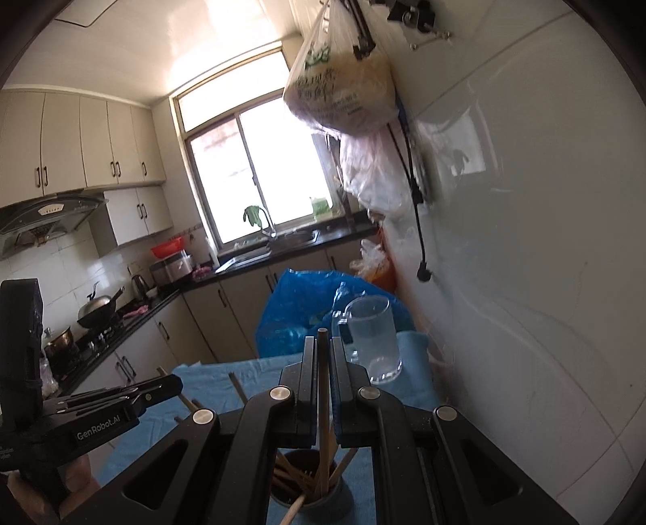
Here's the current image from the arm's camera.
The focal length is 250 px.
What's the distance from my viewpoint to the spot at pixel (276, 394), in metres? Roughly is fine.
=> Roughly 0.08 m from the viewpoint.
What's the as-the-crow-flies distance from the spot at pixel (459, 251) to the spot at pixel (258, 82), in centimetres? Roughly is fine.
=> It's about 224 cm.
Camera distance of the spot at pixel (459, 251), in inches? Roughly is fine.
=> 15 in, roughly.
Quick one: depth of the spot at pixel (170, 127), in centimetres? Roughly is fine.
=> Depth: 168 cm.
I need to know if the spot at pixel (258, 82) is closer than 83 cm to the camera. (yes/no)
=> No.
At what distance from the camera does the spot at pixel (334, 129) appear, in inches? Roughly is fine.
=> It's 18 in away.
